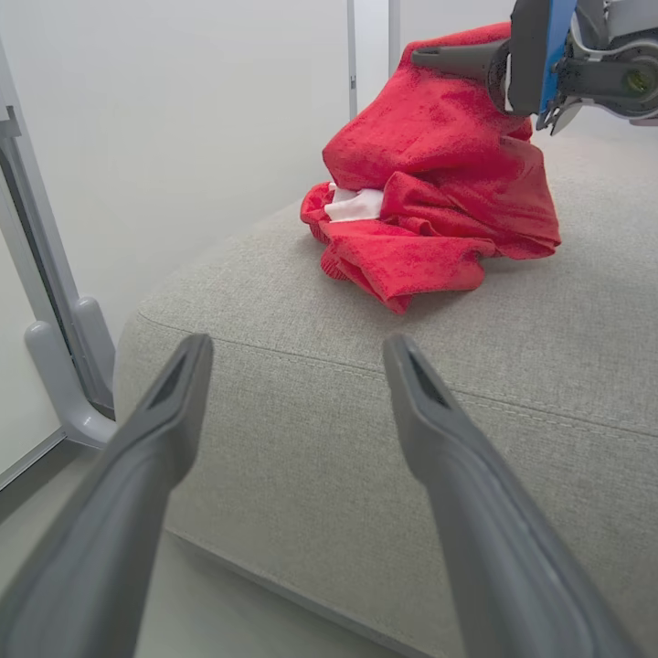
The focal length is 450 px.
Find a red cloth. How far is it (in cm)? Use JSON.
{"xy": [431, 147], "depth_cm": 28.7}
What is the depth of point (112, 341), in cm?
72.6
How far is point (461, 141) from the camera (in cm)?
28.4
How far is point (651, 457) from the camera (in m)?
0.214
